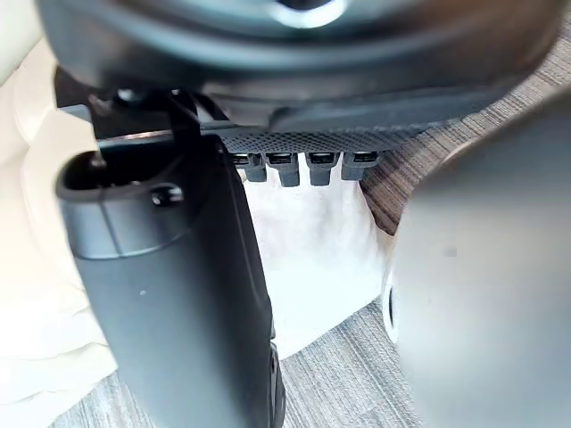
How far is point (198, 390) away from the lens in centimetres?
6.2

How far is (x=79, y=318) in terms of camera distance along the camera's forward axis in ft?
1.333

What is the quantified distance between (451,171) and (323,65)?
0.113 feet

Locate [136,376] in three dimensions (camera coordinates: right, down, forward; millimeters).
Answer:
(-35, 36, 60)

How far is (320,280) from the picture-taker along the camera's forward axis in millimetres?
338

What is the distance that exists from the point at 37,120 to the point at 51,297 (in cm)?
26.9

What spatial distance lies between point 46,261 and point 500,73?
18.49 inches

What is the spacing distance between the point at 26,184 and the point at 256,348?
480 mm

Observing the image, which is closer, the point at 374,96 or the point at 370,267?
the point at 374,96

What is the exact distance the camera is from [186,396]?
0.062 m

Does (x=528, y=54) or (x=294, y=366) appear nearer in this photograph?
(x=528, y=54)

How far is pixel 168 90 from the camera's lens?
48mm

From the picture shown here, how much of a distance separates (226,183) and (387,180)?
0.561 m

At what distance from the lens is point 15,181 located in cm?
38.4

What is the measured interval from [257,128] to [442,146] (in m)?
0.582

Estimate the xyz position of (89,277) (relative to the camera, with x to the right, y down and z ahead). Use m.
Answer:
(-0.038, 0.011, 0.050)

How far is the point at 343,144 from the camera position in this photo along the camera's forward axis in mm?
81

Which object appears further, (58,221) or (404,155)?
(404,155)

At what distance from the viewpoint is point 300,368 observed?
560 millimetres

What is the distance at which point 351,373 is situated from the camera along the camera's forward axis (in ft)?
1.718

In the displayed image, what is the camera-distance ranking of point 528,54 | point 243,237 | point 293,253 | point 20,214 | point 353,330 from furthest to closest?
point 353,330 → point 20,214 → point 293,253 → point 243,237 → point 528,54

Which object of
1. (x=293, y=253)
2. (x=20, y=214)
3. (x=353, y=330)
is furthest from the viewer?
(x=353, y=330)

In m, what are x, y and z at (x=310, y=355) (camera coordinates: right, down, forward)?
(0.040, 0.284, 0.557)
